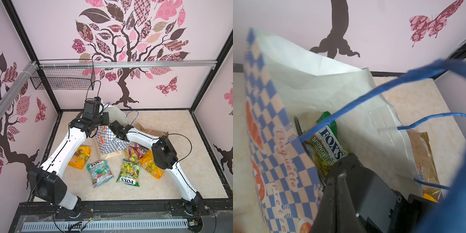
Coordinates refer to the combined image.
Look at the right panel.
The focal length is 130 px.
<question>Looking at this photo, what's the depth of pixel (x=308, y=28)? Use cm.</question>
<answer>36.4 cm</answer>
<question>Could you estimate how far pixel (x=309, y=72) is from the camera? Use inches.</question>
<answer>6.3 in</answer>
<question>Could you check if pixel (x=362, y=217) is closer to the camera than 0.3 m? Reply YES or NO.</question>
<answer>YES</answer>
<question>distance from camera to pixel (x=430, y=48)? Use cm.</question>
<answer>60.7 cm</answer>
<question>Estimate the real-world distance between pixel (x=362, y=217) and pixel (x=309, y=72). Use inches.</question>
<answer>6.1 in</answer>
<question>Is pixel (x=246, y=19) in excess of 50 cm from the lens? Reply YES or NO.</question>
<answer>NO</answer>
